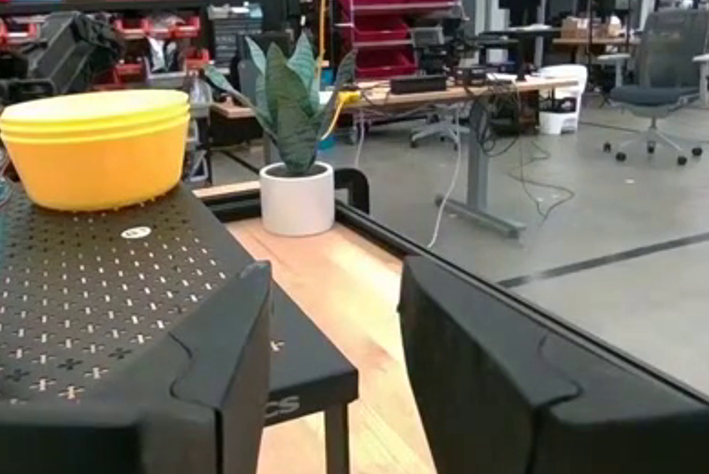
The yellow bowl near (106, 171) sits 0.34 m from the camera.
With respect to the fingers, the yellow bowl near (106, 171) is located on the left.
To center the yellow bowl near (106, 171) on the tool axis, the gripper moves 0.11 m to the left and 0.06 m down.
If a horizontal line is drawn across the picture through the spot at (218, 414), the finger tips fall above it.
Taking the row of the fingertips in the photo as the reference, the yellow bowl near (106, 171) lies above it.
